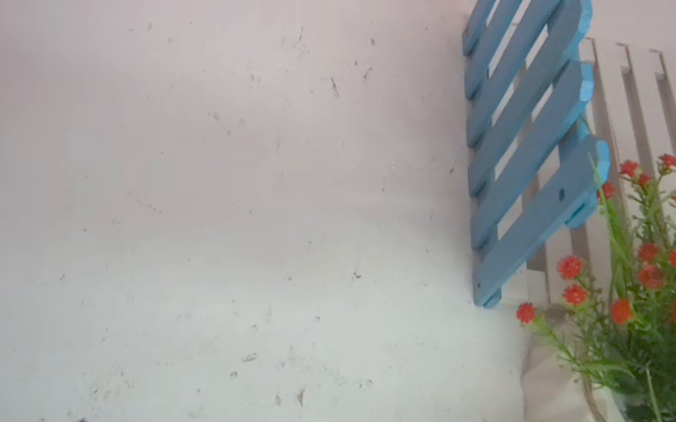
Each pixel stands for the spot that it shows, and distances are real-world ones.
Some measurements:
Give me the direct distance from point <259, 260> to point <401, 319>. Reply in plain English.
A straight line from point <259, 260> to point <401, 319> would be 94 millimeters long.
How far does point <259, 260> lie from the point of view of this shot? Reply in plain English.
The image puts point <259, 260> at a depth of 355 millimeters.
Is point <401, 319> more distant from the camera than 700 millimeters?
No
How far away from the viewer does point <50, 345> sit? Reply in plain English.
Looking through the camera, point <50, 345> is about 322 millimeters away.
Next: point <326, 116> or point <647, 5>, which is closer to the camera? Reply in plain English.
Of point <326, 116> and point <647, 5>, the camera is closer to point <326, 116>.
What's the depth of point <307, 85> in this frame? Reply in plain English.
The estimated depth of point <307, 85> from the camera is 406 millimeters.
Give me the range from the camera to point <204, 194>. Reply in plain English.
The estimated depth of point <204, 194> from the camera is 365 millimeters.
